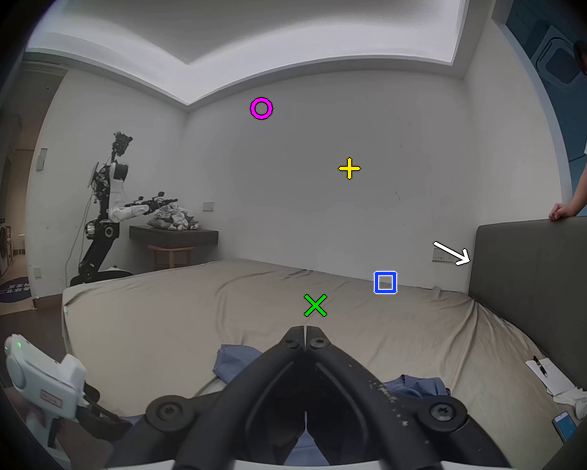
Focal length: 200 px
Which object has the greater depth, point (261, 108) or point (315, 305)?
point (261, 108)
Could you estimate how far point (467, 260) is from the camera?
1.04 m
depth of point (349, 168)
1.40 m
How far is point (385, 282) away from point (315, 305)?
0.71 m
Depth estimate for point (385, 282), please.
1.30 m
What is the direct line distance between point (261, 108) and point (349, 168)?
1.12 m
